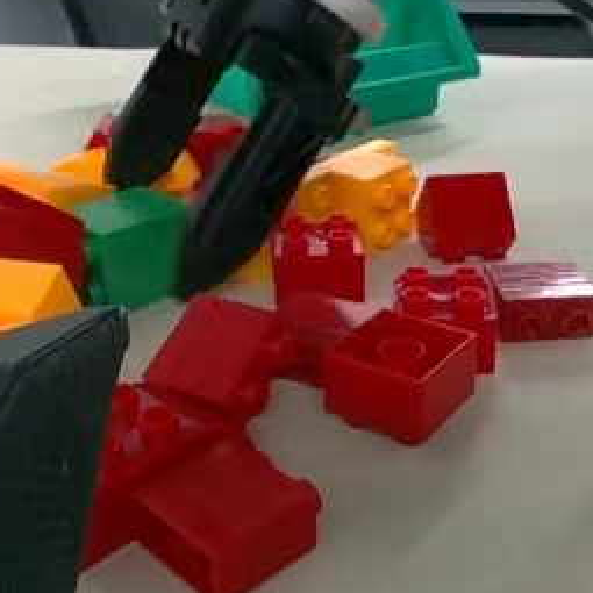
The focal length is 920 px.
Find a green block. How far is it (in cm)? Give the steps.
Position in the image: (136, 226)
Endpoints: (130, 192), (145, 304)
Size in the image = √((145 - 130)² + (304 - 192)²) = 113 px
True size ≈ 3.9 cm
Distance = focal length · true size / size in the image = 920 · 3.9 / 113 = 31.8 cm
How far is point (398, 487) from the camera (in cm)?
22.6
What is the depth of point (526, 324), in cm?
28.3
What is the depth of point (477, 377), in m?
0.270
